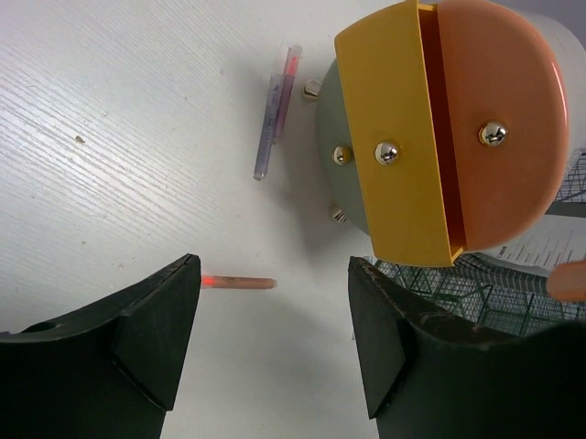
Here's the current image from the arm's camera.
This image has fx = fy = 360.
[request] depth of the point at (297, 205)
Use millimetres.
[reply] 430 mm
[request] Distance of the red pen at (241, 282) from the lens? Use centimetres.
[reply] 37.5 cm
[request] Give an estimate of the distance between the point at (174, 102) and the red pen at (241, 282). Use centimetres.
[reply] 18.6 cm
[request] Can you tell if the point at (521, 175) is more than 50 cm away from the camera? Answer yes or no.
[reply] no
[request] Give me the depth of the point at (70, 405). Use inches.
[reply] 2.5 in
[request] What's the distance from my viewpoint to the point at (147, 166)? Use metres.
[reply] 0.310 m
